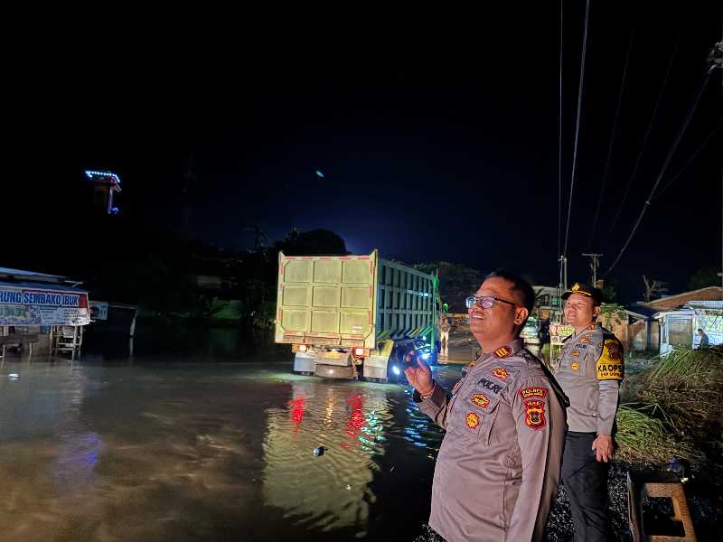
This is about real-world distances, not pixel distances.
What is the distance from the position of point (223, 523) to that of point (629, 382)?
7525 millimetres

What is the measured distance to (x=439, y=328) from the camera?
19.9m

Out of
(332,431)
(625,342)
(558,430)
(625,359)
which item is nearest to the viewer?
(558,430)

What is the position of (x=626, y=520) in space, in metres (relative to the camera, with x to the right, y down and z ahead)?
(2.32, 2.18, 4.18)

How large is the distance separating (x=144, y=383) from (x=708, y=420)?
11245 millimetres

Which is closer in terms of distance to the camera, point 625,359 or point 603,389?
point 603,389

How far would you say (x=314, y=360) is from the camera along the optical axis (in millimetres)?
13164

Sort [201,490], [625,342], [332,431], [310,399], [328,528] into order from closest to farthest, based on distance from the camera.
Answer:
[328,528] < [201,490] < [332,431] < [310,399] < [625,342]

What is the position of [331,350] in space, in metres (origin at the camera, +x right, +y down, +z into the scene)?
(-0.81, 2.13, 12.88)

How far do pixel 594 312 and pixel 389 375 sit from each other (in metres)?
9.87

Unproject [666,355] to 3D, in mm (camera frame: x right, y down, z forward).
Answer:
(5188, 1437, 8141)

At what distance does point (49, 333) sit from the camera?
18.4m

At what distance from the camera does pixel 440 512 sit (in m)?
2.17

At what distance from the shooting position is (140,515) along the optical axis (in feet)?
14.1

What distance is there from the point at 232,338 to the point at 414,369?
3025 centimetres

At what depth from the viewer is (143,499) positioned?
465cm

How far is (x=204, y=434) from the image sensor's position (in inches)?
281

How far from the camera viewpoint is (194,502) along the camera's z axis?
15.2ft

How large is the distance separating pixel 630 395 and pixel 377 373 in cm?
632

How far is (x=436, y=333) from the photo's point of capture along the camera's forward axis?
19094 millimetres

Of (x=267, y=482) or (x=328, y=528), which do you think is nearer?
(x=328, y=528)

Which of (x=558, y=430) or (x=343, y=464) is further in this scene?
(x=343, y=464)

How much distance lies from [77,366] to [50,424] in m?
7.97
